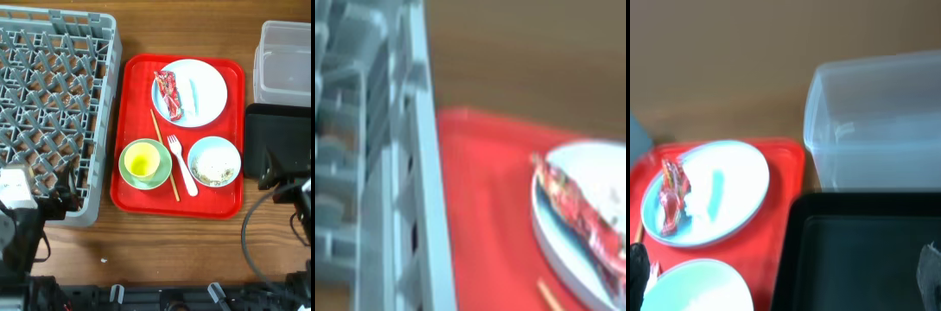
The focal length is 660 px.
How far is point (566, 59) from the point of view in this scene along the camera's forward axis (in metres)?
0.675

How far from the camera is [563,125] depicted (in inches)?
22.97

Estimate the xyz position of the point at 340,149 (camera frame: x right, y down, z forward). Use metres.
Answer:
(-0.080, -0.004, 0.402)

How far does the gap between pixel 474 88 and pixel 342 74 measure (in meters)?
0.133

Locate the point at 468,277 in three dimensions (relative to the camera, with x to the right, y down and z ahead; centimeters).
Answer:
(-0.2, 7.3, 40.2)

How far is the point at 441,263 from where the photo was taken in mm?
261

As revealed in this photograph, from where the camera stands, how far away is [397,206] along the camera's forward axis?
1.070 feet

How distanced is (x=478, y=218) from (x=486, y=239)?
1.8 centimetres

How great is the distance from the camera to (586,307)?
422 millimetres

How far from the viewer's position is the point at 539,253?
17.45 inches

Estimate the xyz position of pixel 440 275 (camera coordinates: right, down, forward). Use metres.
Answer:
(-0.012, 0.046, 0.256)

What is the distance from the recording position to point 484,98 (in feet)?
1.873

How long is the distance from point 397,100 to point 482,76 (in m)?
0.221

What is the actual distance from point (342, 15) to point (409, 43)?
0.365 feet

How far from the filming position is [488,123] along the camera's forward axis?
0.515m

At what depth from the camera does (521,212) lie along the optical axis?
467 mm
